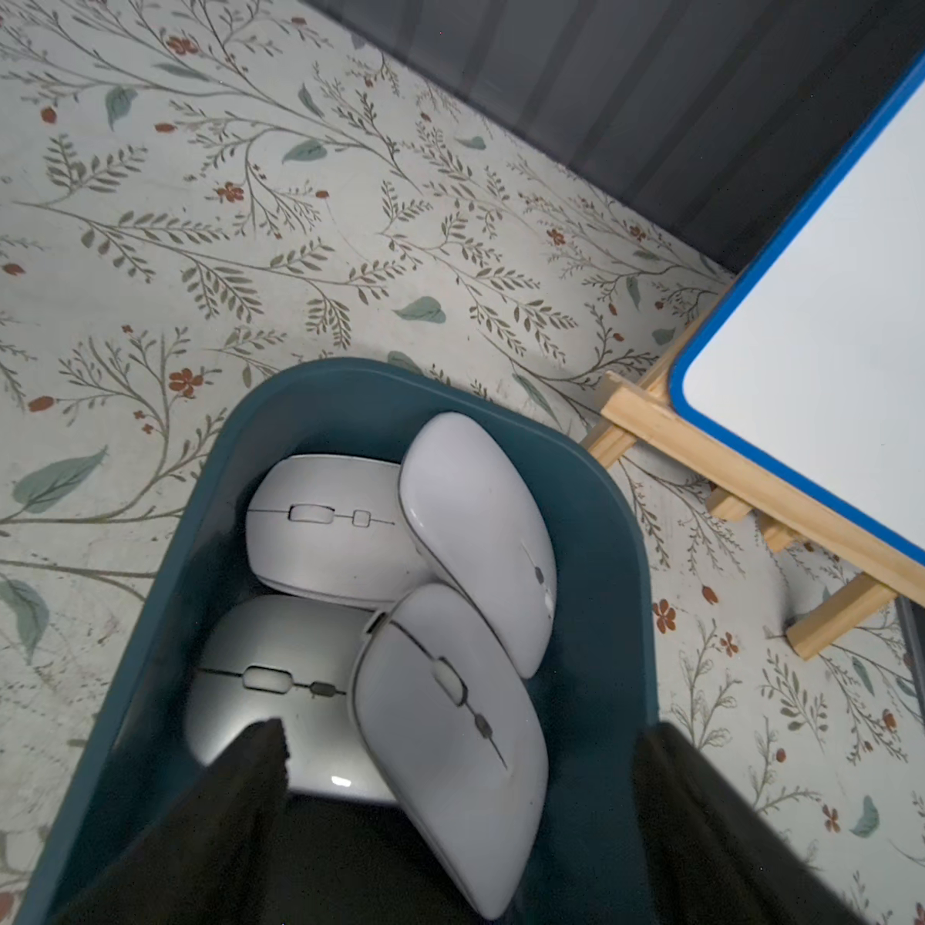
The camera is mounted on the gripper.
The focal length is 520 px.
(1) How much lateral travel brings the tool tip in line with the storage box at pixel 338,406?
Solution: Left 5.2 centimeters
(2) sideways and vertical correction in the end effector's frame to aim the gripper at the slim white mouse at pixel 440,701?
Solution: Left 1.0 centimeters, down 5.4 centimeters
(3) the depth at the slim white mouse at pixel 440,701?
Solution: 16.8 centimeters
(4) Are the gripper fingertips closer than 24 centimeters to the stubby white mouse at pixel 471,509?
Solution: Yes
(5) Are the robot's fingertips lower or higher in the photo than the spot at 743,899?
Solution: Higher
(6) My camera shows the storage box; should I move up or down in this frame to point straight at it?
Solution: Up
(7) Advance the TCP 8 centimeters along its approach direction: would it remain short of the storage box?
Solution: Yes
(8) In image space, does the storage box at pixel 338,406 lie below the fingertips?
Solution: No
